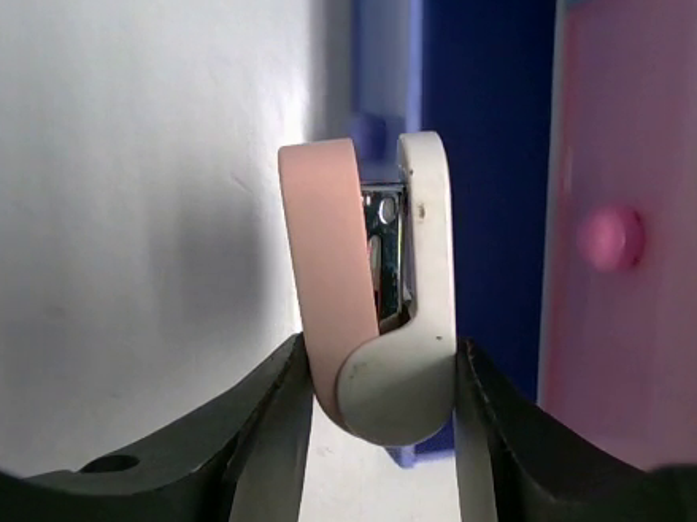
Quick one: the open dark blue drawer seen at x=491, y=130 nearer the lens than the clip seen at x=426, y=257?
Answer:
No
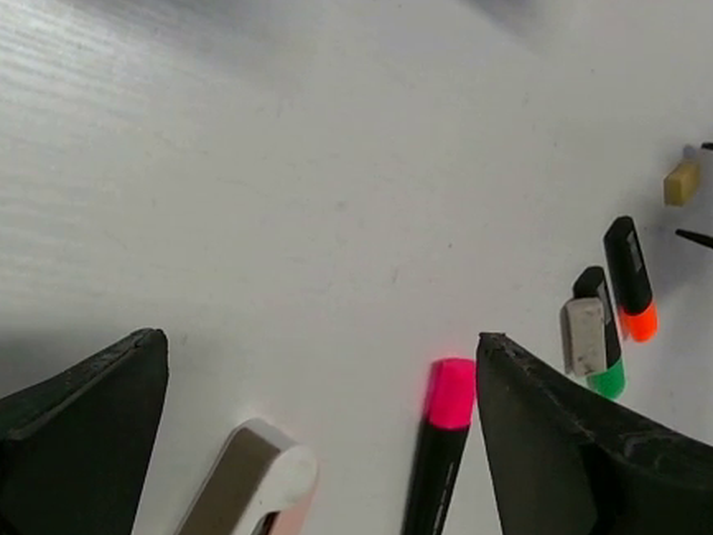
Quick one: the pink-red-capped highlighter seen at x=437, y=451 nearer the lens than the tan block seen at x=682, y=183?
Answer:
Yes
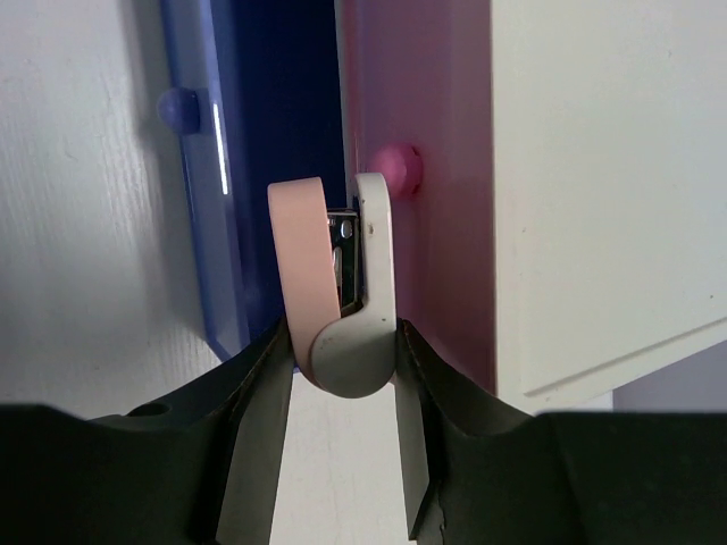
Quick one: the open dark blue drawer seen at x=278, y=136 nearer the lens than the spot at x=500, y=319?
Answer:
No
